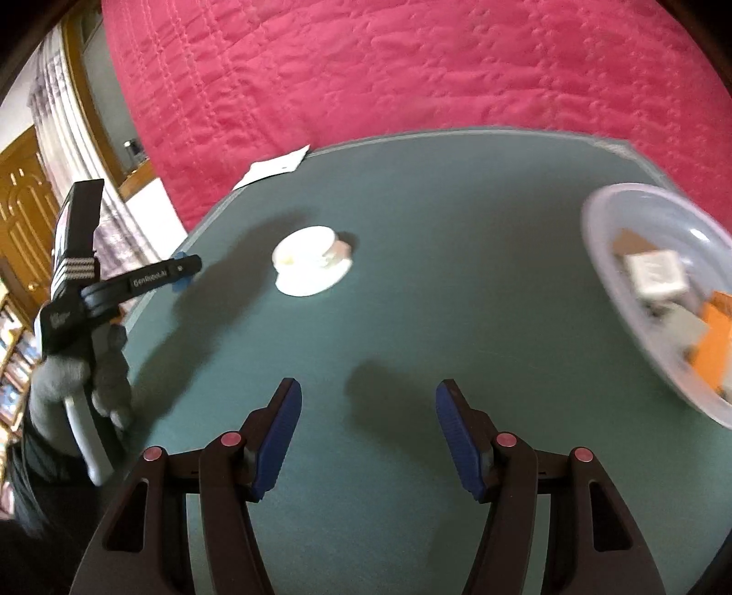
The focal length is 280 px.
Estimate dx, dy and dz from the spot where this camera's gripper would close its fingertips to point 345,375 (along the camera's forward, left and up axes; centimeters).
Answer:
(2.4, 1.3, 0.0)

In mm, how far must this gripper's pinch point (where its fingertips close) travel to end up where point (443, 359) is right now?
44

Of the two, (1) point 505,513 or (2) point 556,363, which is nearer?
(1) point 505,513

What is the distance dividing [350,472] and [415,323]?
0.091m

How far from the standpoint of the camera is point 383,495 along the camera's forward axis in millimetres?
106

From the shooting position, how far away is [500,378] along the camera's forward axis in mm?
128

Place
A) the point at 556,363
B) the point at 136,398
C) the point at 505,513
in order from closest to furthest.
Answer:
1. the point at 505,513
2. the point at 556,363
3. the point at 136,398

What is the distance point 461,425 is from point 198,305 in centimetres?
26.0

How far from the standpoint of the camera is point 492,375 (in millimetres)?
130

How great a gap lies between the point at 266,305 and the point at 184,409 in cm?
10.5

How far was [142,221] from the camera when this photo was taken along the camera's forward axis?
4.354 feet

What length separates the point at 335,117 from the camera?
439 mm

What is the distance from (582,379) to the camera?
0.364 feet

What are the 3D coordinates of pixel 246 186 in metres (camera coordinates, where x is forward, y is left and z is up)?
(0.460, 0.225, 0.232)

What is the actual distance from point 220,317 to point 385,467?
18.3cm

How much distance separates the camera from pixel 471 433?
7.5 centimetres

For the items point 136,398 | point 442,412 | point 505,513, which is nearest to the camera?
point 505,513

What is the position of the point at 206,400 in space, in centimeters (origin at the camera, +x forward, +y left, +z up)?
(16.6, 11.2, -6.3)

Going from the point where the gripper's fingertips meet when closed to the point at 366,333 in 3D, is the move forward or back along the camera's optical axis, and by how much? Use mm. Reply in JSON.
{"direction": "forward", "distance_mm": 40}

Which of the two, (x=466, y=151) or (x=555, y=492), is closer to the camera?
(x=555, y=492)

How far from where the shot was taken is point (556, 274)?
0.156 meters

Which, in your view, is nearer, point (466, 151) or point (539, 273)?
point (539, 273)

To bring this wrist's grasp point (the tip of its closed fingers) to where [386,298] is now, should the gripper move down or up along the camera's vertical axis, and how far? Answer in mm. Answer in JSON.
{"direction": "up", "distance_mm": 44}

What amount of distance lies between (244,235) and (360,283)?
0.196m

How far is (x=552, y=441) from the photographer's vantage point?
0.098 m

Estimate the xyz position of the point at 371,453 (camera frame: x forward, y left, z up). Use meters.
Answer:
(0.122, -0.002, -0.068)

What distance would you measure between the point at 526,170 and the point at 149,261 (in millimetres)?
2105
